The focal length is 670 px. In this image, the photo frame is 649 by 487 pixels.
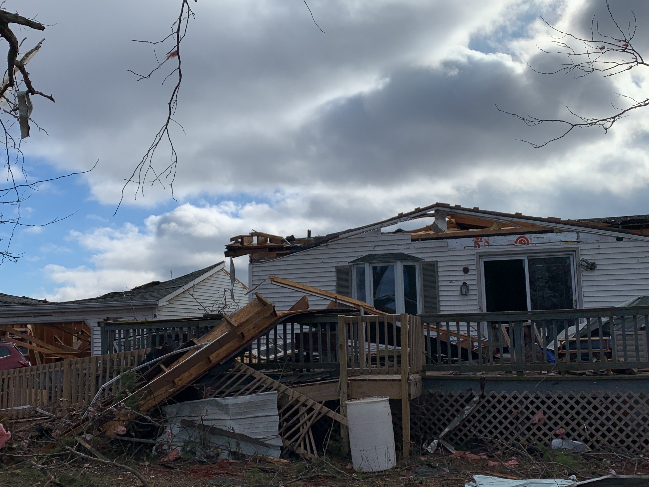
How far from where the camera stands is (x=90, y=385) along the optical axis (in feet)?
30.1

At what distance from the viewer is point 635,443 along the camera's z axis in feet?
27.9

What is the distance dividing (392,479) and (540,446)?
215 cm

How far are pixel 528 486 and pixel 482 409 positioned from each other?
240cm

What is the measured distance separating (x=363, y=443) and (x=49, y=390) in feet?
15.1

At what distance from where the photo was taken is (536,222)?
14.3 metres

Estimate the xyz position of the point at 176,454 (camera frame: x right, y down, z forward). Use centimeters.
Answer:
(-183, 262, 830)

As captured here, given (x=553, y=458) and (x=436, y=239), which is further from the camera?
(x=436, y=239)

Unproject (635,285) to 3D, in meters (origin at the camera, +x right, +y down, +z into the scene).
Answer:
(6.41, 0.86, 13.80)

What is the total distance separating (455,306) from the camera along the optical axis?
14.7 meters

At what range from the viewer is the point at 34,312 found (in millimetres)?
20564

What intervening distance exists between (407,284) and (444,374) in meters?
5.88

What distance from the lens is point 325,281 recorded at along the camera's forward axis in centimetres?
1569

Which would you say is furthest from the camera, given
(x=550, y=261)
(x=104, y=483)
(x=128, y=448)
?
(x=550, y=261)

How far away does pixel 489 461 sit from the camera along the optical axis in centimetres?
828

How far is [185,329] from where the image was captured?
10.8m

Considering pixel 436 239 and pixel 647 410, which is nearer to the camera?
pixel 647 410

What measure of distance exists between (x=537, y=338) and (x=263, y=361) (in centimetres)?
410

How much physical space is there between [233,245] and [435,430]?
8219mm

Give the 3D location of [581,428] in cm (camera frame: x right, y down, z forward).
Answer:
(330, 238, 863)

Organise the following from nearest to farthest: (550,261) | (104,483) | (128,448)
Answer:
1. (104,483)
2. (128,448)
3. (550,261)

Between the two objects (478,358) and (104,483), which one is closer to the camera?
(104,483)

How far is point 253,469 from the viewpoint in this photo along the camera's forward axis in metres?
7.88
